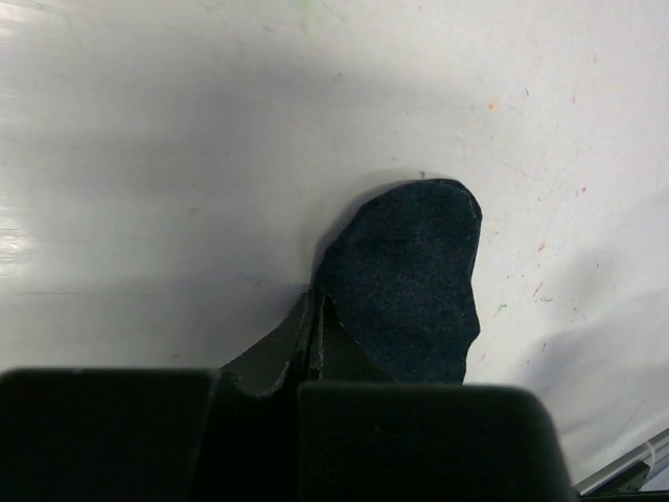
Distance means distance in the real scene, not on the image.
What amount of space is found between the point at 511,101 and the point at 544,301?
12.9cm

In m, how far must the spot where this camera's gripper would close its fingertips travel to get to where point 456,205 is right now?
0.070

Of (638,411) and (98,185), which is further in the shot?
(638,411)

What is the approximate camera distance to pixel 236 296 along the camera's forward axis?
138 mm

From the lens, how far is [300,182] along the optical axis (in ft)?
0.444

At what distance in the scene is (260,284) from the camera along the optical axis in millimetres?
141

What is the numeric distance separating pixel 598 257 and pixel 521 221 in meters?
0.098

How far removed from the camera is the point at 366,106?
0.453 feet

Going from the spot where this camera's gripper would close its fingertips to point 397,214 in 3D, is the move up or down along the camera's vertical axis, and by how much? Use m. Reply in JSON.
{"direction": "up", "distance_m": 0.032}

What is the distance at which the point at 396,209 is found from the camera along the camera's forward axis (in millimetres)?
154

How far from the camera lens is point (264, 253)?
0.138m

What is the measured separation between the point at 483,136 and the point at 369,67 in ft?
0.212

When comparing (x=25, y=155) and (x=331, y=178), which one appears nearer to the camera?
(x=25, y=155)

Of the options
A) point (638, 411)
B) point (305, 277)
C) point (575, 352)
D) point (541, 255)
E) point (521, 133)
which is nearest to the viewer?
point (305, 277)

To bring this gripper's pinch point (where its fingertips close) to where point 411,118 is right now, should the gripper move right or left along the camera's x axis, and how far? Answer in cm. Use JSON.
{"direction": "right", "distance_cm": 3.5}

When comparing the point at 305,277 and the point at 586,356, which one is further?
the point at 586,356

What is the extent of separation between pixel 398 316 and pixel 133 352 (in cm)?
9.9

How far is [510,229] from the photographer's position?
20.4 centimetres

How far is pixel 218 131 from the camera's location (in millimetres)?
116

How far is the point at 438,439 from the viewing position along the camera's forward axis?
31mm

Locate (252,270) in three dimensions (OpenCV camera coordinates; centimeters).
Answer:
(-2.7, 0.6, 13.7)

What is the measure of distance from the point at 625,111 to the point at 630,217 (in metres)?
0.079

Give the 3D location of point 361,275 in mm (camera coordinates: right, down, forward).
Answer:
(11, 8, 155)

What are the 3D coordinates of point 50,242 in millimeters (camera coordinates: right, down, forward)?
(-73, -3, 104)

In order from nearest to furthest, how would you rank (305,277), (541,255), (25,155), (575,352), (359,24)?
(25,155), (359,24), (305,277), (541,255), (575,352)

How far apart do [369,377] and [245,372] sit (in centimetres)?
2.3

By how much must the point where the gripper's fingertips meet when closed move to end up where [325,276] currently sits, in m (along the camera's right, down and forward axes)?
(0.003, -0.009, 0.001)
